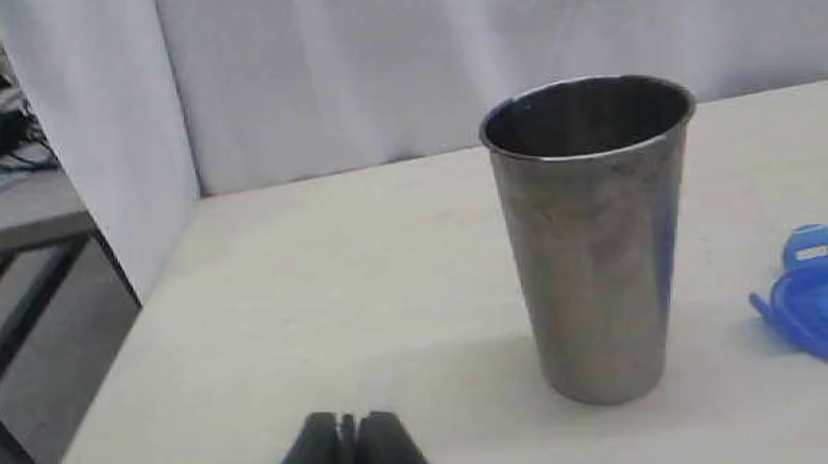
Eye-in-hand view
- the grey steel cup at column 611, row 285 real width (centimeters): 7.4
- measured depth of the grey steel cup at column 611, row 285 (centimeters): 31.6
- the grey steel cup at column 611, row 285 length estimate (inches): 6.0
